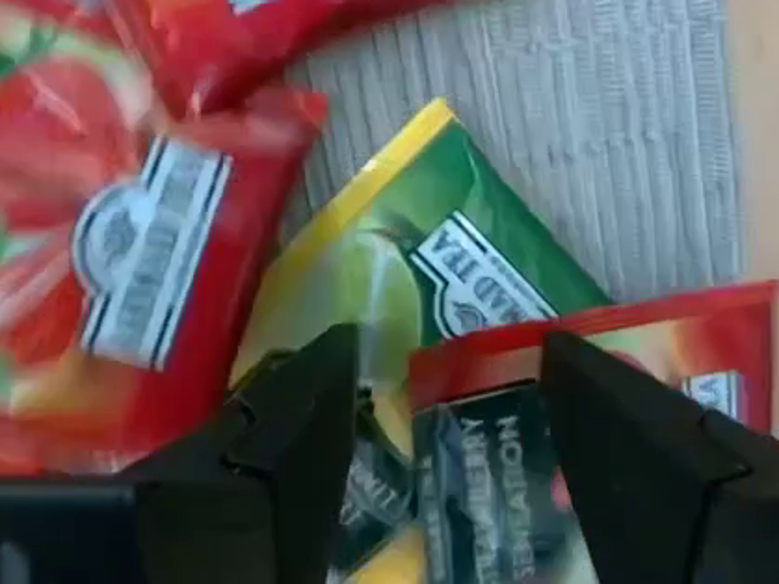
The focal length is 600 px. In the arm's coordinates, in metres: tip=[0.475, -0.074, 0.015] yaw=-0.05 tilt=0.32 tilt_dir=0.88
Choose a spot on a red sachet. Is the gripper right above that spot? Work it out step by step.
Red sachet: at (659, 350)
Going straight down, the gripper lands at: (461, 359)
Offset right in the picture ≈ 0.036 m
Offset up in the picture ≈ 0.001 m
Picture right, in the arm's axes = (cos(yaw), sin(yaw)) = (cos(-0.05), sin(-0.05)) = (0.999, -0.050)
Picture up, in the arm's axes = (-sin(yaw), cos(yaw)) = (0.050, 0.999)
Move = offset right × picture right + offset up × picture up = 0.036 × (0.999, -0.050) + 0.001 × (0.050, 0.999) = (0.036, -0.001) m
Target = tip + move = (0.475, -0.074) + (0.036, -0.001) = (0.511, -0.075) m
Distance to move = √(0.036² + (-0.001)²) = 0.036 m
Lined up (within 0.02 m)? 0.036 ≥ 0.02, so no
